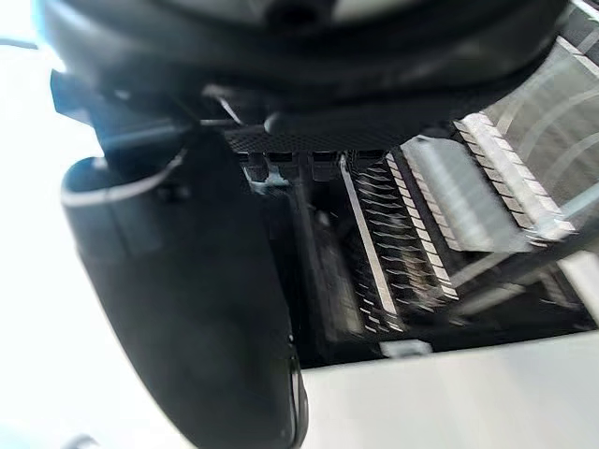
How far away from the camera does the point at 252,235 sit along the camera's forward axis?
66mm

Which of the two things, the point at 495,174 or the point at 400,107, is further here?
the point at 495,174

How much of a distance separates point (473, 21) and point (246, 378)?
8.5cm

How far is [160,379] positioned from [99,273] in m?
0.025

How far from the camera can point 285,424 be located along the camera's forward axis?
0.077 m

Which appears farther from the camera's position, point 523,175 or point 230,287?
point 523,175

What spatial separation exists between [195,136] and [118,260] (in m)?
0.028

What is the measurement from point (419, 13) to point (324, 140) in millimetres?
36

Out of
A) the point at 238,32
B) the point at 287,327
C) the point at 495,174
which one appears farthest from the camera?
the point at 495,174

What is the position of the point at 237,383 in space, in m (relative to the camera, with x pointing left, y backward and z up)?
(0.015, -0.064, -0.035)

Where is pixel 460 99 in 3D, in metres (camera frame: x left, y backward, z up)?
(-0.034, -0.062, 0.028)

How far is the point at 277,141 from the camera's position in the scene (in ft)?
0.253

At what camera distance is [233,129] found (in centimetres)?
6.8

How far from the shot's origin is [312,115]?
0.064 m

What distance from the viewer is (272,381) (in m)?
0.072

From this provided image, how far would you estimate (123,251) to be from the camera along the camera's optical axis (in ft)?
0.162

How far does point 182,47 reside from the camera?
0.047 metres

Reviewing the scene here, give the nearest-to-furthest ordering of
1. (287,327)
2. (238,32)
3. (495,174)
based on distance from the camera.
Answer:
(238,32) → (287,327) → (495,174)

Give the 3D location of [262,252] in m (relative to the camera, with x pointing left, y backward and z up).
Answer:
(0.010, -0.069, -0.006)

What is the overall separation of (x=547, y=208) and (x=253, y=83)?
30.87 inches

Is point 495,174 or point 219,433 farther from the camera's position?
point 495,174

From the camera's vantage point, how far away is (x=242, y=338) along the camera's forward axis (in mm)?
64

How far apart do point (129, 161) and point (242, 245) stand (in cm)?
2.7
